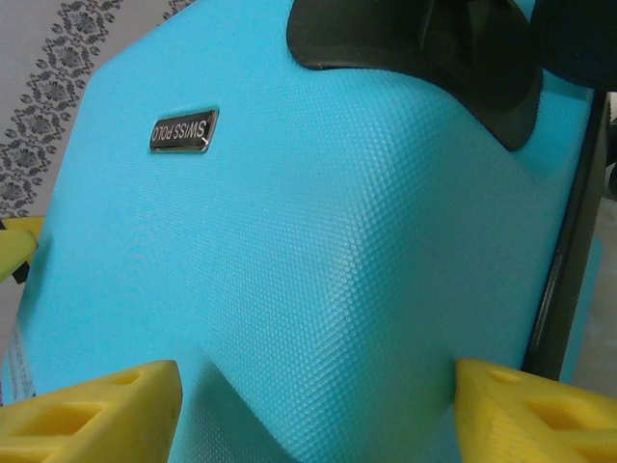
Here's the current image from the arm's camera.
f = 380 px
To face the metal badge head-on, the hand should translate 4.7 centimeters left and 4.6 centimeters up.
The metal badge lies ahead of the gripper tips, along the gripper axis, by 7.6 centimeters.
